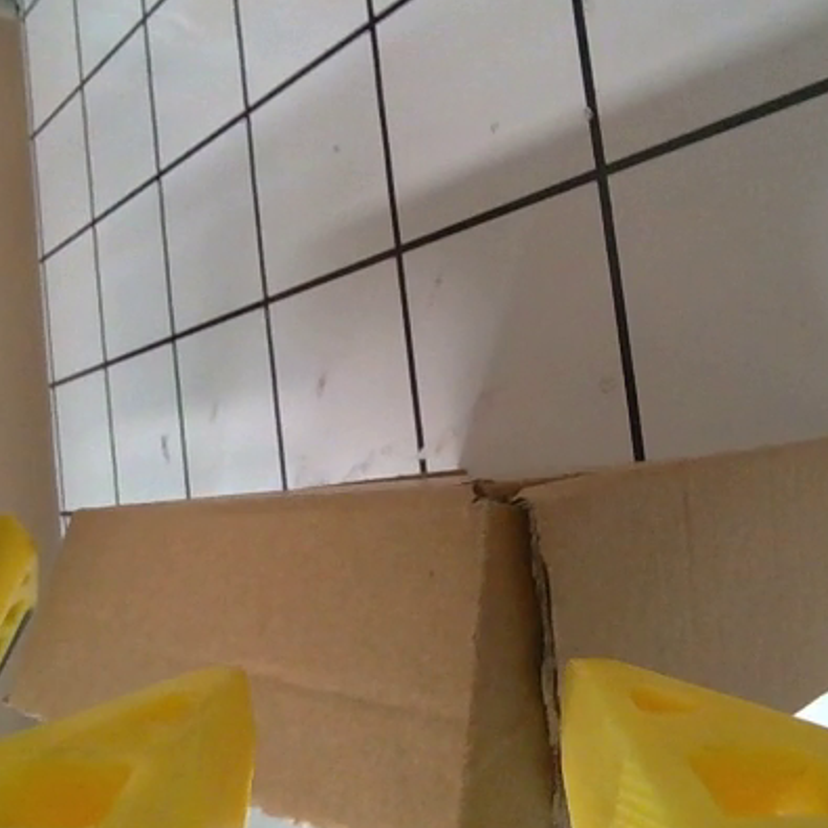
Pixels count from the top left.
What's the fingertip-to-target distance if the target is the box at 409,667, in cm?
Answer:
2.0 cm
